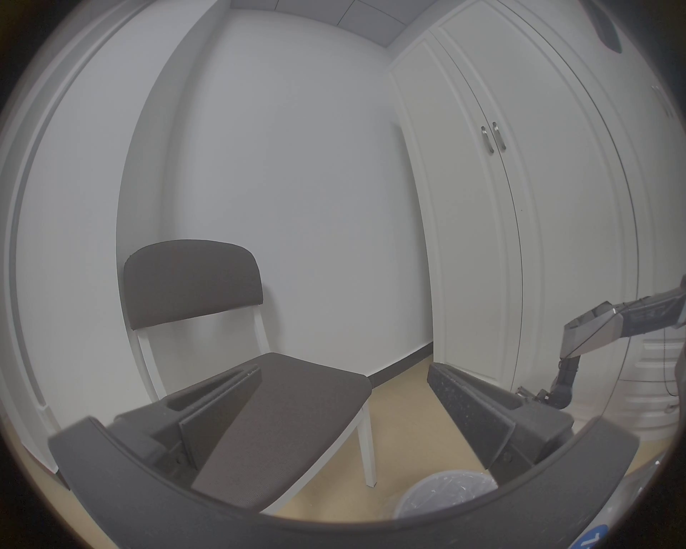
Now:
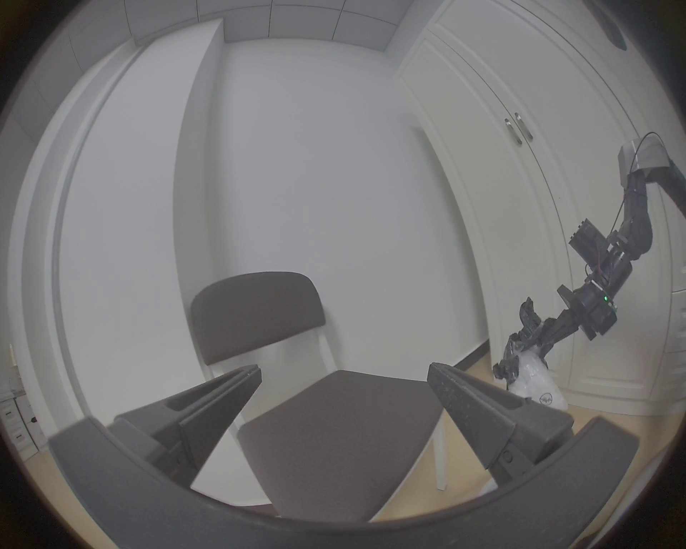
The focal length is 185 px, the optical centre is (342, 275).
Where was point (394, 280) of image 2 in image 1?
[342, 269]
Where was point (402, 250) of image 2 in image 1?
[356, 241]
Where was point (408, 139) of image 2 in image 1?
[384, 134]
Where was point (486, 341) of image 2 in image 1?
[429, 343]
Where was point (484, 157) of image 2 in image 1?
[452, 162]
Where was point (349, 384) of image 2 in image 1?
[275, 366]
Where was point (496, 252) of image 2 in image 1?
[448, 256]
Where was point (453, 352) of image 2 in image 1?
[393, 351]
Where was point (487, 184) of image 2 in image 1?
[450, 189]
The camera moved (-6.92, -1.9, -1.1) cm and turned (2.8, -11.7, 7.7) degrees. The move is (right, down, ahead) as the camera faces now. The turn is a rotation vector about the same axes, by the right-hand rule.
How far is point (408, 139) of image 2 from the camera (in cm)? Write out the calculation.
In image 1: (384, 134)
Lens distortion: too large to triangulate
Depth by eye: about 98.2 cm
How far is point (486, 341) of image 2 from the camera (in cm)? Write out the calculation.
In image 1: (429, 343)
Lens distortion: too large to triangulate
Depth by eye: about 97.9 cm
